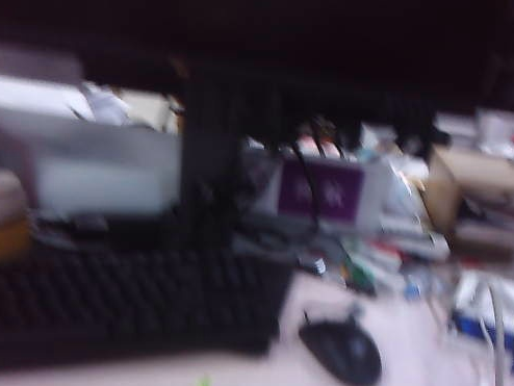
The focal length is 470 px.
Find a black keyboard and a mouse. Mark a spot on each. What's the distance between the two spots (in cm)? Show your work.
Black keyboard: at (56, 307), depth ~ 46.6 cm
Mouse: at (343, 348), depth ~ 48.4 cm
Offset in the image plane ~ 28.8 cm
Depth offset = 48.4 - 46.6 = 1.8 cm
Straight-line distance = sqrt(offset in the image plane**2 + depth offset**2) = sqrt(28.8**2 + 1.8**2) = 28.9 cm
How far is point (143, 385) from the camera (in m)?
0.446
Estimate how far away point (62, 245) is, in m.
0.641
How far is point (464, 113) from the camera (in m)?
0.410
